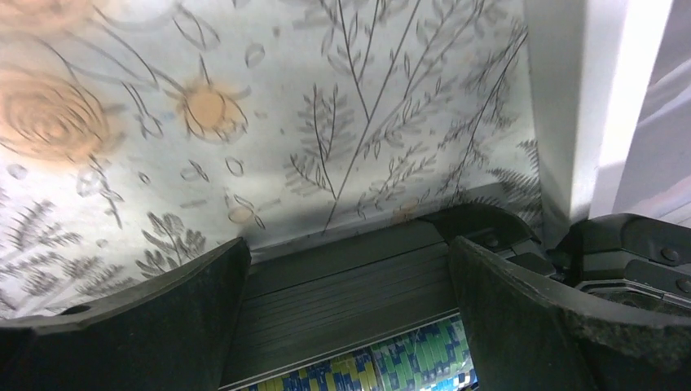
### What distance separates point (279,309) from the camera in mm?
139 millimeters or so.

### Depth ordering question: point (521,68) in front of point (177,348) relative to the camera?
nope

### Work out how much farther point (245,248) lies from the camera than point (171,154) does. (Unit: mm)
Around 39 millimeters deeper.

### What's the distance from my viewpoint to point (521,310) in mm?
It's 85 millimeters away.

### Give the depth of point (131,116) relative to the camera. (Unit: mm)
It's roughly 93 millimeters from the lens.

